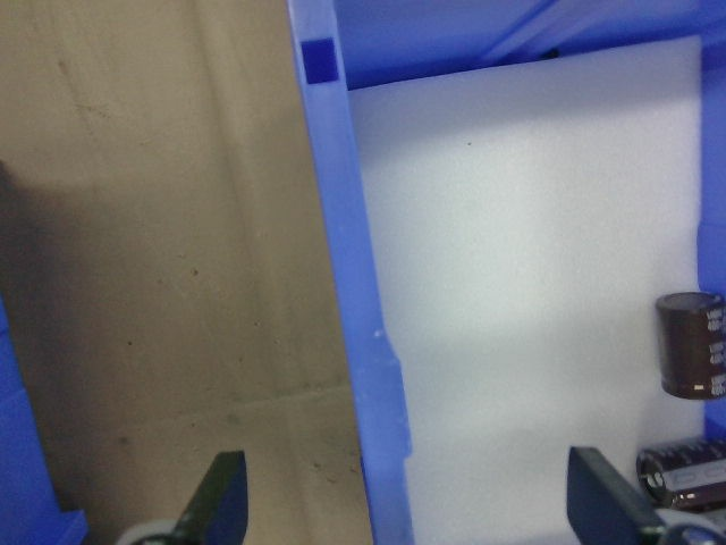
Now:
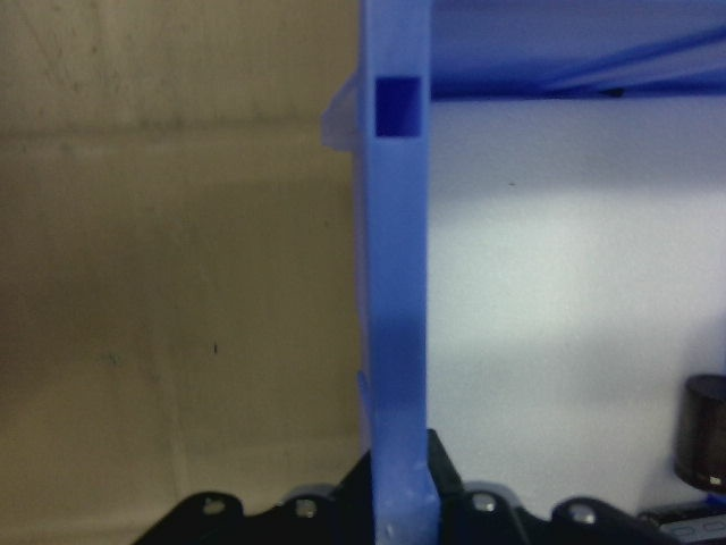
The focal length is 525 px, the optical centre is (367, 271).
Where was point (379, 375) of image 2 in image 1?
moved
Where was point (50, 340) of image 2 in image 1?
out of view
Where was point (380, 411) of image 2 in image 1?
moved
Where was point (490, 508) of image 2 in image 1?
on the gripper
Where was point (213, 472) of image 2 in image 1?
out of view
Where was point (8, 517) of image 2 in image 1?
out of view
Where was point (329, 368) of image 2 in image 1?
out of view
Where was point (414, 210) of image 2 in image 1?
moved
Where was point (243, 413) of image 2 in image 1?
out of view
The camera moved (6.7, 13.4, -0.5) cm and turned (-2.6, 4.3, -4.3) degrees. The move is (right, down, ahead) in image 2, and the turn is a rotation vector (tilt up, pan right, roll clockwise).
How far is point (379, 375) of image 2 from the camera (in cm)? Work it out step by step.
Same point in image 1: it moved, so can't triangulate
Depth by eye ≈ 11.3 cm
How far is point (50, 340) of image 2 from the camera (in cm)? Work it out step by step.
Same point in image 1: out of view, so can't triangulate
Depth by eye ≈ 30.4 cm
